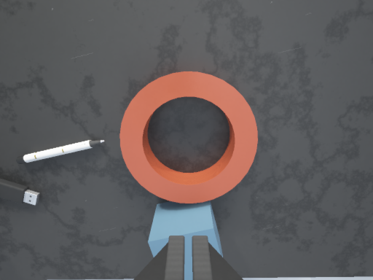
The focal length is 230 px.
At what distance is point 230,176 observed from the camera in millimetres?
195

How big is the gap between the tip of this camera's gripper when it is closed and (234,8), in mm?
174

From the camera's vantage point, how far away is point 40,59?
0.192m

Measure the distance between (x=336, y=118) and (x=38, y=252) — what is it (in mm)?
333

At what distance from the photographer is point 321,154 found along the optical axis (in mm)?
214

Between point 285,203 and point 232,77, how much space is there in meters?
0.137

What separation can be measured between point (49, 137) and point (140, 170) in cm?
9.4

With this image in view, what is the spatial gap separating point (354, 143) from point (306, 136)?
4.5cm

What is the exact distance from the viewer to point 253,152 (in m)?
0.189

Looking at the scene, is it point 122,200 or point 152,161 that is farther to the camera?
point 122,200

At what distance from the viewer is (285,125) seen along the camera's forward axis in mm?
206

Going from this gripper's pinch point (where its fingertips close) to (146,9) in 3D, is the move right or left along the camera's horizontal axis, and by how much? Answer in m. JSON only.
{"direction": "left", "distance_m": 0.032}

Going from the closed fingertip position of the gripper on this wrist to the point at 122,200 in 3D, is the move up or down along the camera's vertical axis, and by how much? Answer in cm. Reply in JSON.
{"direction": "down", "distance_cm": 2.2}

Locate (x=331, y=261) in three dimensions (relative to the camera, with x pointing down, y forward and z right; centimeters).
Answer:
(13.3, 25.0, 15.9)

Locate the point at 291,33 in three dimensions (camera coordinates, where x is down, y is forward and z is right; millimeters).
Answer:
(-86, 184, 85)

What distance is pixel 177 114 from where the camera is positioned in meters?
0.205

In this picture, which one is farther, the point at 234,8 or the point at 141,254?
the point at 141,254

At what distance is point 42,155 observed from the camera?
0.209 metres

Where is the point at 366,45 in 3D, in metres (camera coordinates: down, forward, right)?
(-0.078, 0.186, 0.147)

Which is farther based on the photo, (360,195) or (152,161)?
(360,195)

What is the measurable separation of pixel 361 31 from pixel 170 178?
19.8 centimetres

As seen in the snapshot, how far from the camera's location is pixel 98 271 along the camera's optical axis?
25.7cm

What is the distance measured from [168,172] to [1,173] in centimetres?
16.6

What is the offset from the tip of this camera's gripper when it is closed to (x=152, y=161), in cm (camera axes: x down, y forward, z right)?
(-2.0, 11.6, -3.1)

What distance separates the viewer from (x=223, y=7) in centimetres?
17.9
